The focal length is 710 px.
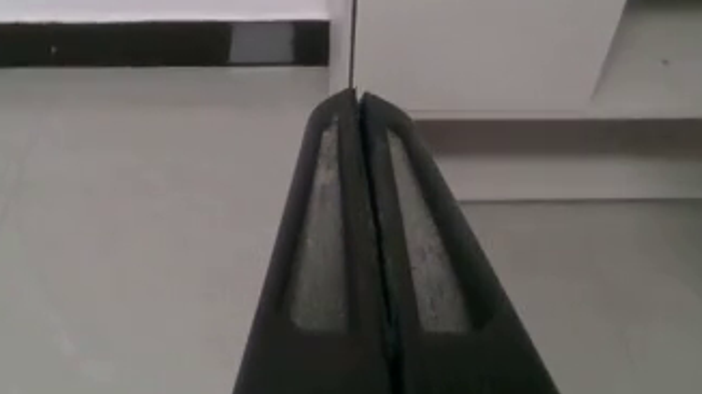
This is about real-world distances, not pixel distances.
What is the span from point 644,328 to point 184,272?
48.6cm

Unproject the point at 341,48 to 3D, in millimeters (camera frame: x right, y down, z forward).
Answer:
(-11, -143, 672)

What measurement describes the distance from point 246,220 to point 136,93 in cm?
27.4

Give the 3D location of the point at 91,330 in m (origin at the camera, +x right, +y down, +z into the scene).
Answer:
(-0.264, 0.135, 0.704)

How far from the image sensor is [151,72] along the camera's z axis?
38.29 inches

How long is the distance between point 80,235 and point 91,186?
0.242ft

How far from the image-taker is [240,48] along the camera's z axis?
97.3 cm

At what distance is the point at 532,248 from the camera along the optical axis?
817 millimetres

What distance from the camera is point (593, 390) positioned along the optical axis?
2.320ft

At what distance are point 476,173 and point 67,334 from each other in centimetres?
49.2

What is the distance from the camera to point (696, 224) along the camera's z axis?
0.86 meters

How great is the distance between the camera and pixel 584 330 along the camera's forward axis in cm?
75.1

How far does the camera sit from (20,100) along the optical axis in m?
0.92

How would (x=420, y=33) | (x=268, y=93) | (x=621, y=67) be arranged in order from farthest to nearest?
(x=268, y=93), (x=621, y=67), (x=420, y=33)

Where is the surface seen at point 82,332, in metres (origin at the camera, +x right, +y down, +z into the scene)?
(-0.272, 0.136, 0.701)

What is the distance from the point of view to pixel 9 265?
745 mm

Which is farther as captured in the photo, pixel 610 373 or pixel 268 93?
pixel 268 93

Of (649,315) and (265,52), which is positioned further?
(265,52)

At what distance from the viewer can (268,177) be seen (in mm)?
858

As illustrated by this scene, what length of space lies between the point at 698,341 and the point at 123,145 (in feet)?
2.26

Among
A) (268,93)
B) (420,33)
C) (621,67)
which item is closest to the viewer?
(420,33)

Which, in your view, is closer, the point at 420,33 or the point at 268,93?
the point at 420,33

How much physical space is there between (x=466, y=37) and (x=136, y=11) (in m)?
0.48
